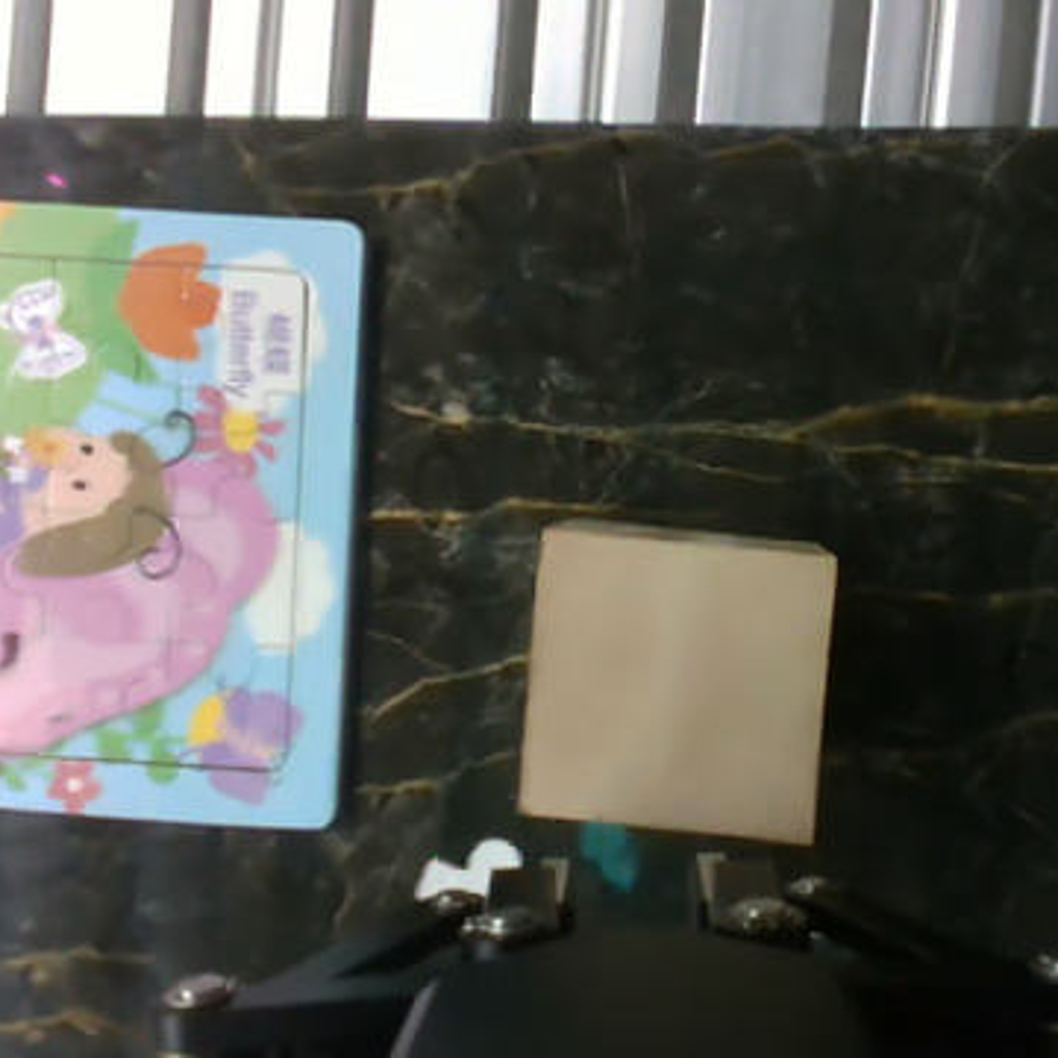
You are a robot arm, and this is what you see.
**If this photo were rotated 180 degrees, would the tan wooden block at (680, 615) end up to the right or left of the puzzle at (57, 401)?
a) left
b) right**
a) left

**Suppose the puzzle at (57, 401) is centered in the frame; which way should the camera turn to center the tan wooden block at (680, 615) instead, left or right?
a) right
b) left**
a) right

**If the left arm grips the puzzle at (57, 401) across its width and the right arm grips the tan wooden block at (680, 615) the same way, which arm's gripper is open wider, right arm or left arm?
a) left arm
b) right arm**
a) left arm

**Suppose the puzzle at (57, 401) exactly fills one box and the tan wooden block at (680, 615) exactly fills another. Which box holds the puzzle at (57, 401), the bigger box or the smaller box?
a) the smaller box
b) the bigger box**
b) the bigger box

